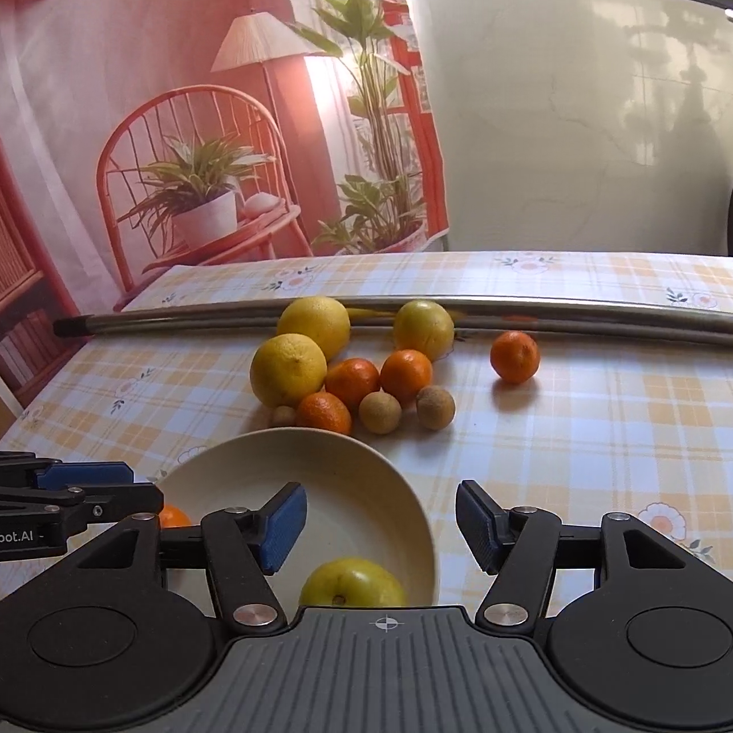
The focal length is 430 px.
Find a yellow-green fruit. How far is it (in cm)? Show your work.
Location: (316, 317)
Edges: (287, 306), (349, 339)
Size in pixels = sqrt((349 - 287)^2 + (339 - 306)^2) = 70 px
Actual size: about 5.6 cm
Distance = focal length * actual size / size in pixels = 430 * 5.6 / 70 = 34.4 cm
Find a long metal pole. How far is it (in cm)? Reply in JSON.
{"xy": [472, 311], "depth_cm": 33.2}
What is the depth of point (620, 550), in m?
0.070
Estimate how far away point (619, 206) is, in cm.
113.1
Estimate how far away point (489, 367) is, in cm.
31.1
